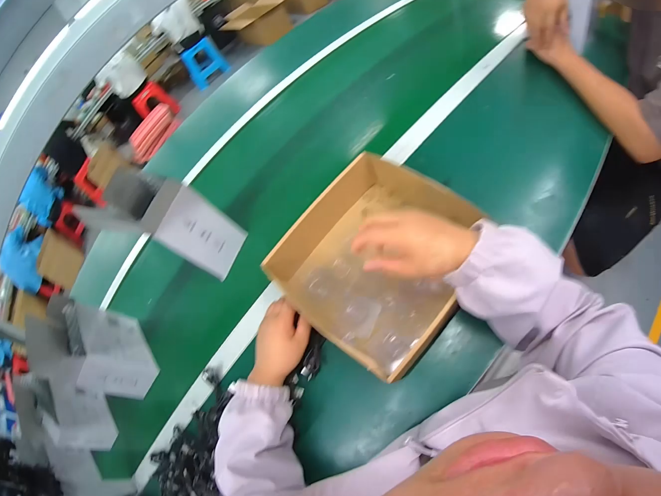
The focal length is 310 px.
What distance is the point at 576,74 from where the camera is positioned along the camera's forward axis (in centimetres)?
37.5

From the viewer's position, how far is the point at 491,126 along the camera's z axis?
466 millimetres

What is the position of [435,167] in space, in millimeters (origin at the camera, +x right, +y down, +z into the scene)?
(167, -131, 459)

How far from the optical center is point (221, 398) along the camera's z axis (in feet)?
1.469

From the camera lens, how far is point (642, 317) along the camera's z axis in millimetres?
750

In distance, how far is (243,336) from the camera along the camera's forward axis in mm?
484

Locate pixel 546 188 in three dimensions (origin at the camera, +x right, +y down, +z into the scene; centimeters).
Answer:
(33.9, -9.4, 39.0)

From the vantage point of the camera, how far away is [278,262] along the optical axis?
43.1 centimetres

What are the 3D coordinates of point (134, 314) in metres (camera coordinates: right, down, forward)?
(-0.494, 0.165, 0.629)

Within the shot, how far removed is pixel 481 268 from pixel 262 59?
1109 mm

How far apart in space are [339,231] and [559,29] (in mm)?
620

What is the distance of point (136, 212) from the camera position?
1.487 feet

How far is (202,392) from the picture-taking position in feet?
1.556

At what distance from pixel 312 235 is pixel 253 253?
183 mm

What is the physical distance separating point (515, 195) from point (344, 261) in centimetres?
28.5

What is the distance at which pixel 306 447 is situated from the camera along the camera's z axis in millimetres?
390

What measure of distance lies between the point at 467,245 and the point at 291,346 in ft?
0.837
